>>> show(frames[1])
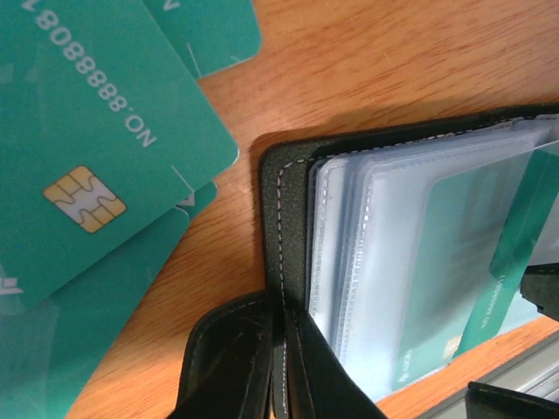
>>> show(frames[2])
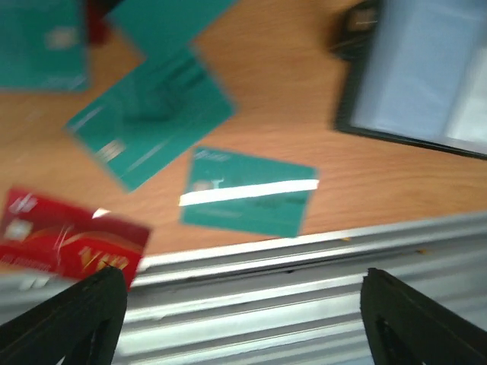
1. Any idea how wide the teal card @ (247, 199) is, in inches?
2.1 inches.
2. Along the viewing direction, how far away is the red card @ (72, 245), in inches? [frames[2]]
7.4 inches.
